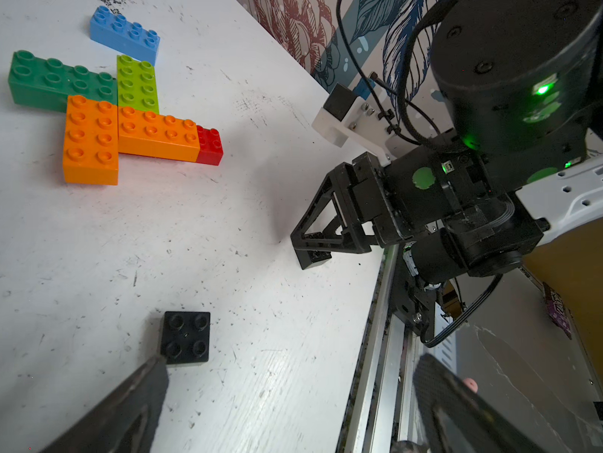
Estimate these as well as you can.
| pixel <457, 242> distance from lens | 33 centimetres |
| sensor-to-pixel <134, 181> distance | 22 centimetres |
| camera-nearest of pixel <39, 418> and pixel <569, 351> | pixel <39, 418> |
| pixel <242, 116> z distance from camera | 35 centimetres |
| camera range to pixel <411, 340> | 32 centimetres |
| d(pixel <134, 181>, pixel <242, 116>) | 18 centimetres |
